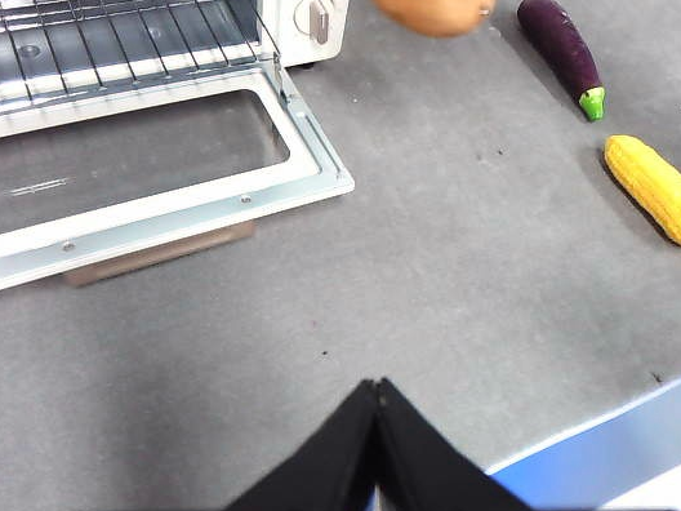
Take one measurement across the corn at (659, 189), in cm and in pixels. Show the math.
Actual size ≈ 4.5 cm
Opposite edges: (642, 206), (678, 171)
Size in the image = √((678 - 642)² + (206 - 171)²) = 50 px
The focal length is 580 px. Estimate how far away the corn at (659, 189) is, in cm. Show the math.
Depth = focal length × actual size / size in the image = 580 × 4.5 / 50 = 52.2 cm
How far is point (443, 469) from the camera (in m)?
0.089
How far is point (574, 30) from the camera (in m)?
0.629
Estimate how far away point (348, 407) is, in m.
0.113
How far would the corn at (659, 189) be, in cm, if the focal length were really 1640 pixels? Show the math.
Depth = focal length × actual size / size in the image = 1640 × 4.5 / 50 = 147.6 cm
